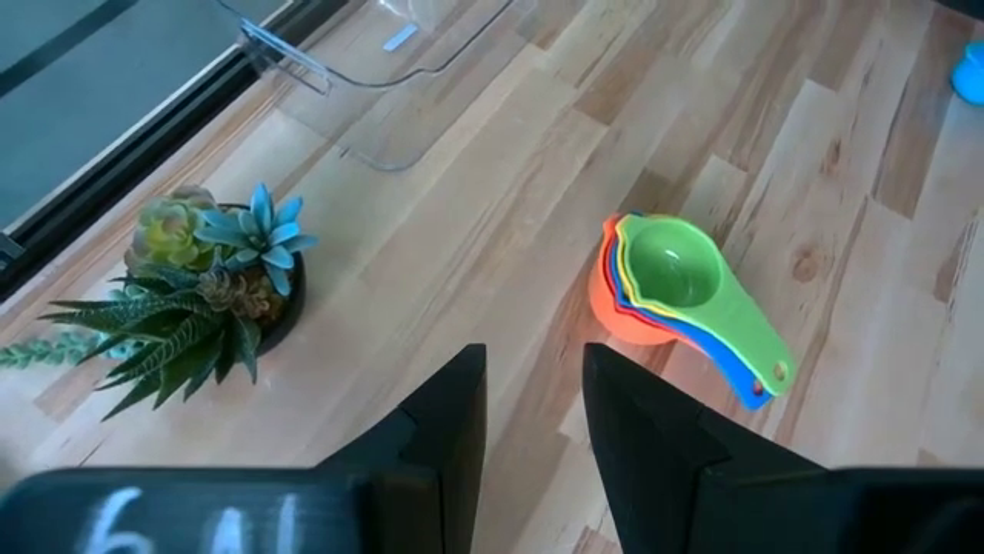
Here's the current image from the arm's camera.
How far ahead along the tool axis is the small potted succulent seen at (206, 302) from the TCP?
0.13 metres

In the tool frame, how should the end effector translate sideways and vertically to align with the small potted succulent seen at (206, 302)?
0.16 metres to the left, then 0.04 metres down

